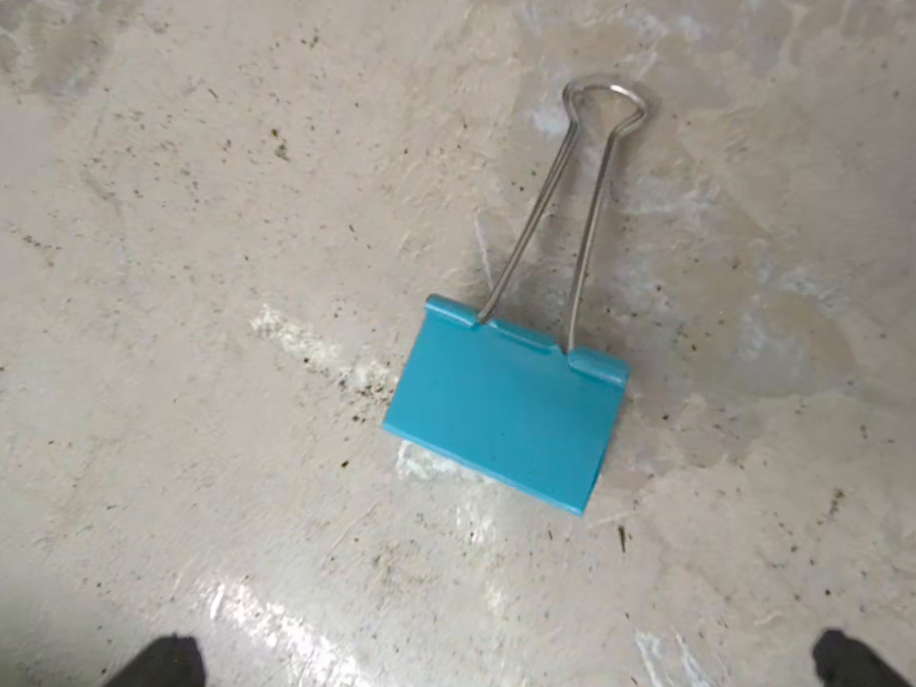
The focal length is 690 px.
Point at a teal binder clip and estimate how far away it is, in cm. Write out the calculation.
Position in the image: (507, 398)
Endpoints: (482, 473), (621, 79)
Apparent size = sqrt((621 - 482)**2 + (473 - 79)**2) = 418 px
Real size ~ 9.9 cm
Distance = focal length * real size / apparent size = 690 * 9.9 / 418 = 16.3 cm
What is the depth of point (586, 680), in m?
0.172
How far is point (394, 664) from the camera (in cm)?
18.4
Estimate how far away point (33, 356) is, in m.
0.218
